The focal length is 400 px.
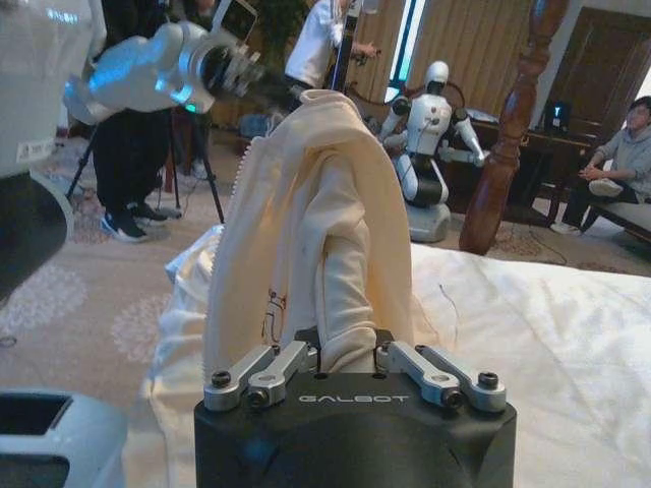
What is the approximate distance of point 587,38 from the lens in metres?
4.151

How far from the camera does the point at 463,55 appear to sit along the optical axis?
192.50 inches

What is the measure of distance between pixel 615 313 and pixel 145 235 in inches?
77.78

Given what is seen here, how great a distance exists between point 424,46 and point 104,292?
4.712m

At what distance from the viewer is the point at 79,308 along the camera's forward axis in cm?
148.6

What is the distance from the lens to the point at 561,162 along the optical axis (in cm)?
347.6

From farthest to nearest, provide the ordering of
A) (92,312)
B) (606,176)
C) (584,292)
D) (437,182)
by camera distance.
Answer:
(606,176)
(437,182)
(92,312)
(584,292)

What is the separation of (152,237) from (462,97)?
431.6 centimetres

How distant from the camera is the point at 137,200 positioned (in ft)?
7.148

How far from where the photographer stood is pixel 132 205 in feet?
7.133

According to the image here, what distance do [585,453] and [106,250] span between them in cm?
197.9

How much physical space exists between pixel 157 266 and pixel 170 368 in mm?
1451

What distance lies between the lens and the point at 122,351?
1.331 m

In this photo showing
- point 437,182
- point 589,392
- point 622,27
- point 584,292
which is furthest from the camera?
point 622,27

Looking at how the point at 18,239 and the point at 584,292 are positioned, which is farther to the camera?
the point at 584,292

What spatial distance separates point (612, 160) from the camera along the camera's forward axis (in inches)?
136.19

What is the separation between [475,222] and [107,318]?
1.320 metres

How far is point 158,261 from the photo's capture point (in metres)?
1.897

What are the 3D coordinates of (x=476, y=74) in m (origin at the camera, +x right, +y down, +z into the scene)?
(1.961, -2.174, 4.987)

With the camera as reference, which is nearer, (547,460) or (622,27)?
(547,460)

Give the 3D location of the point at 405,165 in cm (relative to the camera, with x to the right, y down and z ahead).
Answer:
(58.4, -56.6, 276.0)

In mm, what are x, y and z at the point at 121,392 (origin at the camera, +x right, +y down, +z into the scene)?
(-597, 438, 1183)

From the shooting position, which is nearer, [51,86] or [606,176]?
[51,86]
